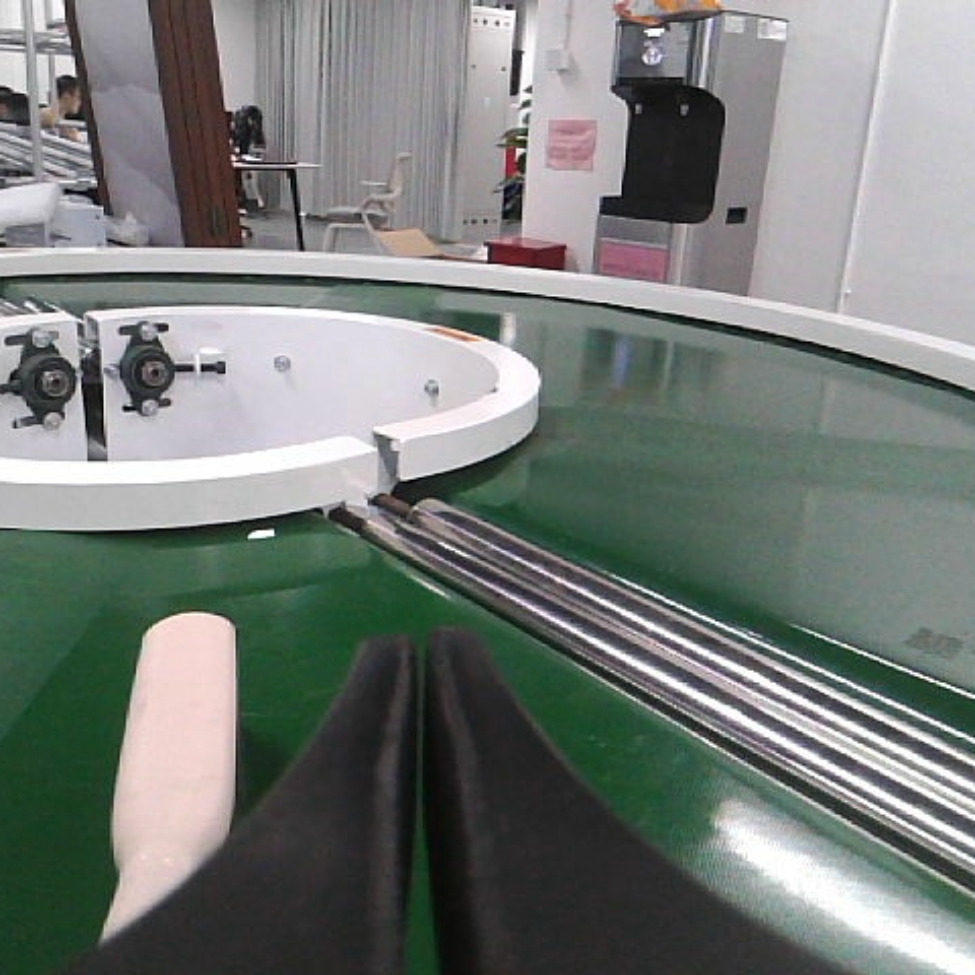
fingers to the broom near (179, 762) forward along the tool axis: 16cm.
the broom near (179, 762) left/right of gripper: Left.
